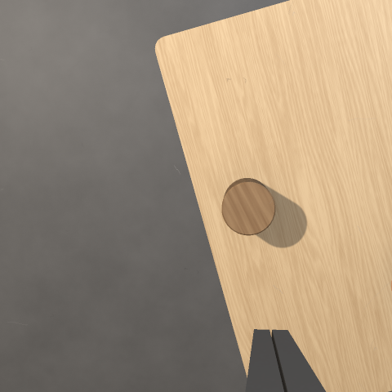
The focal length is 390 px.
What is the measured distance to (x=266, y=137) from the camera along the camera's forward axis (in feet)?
1.339

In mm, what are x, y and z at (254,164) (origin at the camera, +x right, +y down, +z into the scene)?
(63, -34, 413)

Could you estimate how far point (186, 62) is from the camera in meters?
0.408

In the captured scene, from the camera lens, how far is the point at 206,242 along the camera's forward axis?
0.430 metres

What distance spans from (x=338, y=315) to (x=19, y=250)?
0.361 meters

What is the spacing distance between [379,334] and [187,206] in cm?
25.6

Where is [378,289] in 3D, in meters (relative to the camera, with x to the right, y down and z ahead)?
(0.201, 0.103, 0.414)

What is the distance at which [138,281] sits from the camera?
44.3cm

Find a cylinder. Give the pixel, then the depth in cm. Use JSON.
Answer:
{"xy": [248, 206], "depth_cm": 36.1}

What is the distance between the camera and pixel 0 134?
0.440 meters

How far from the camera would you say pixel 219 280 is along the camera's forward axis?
0.434 m

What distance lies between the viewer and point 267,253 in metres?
0.422

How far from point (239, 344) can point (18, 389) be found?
0.262 metres

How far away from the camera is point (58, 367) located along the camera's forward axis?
18.31 inches
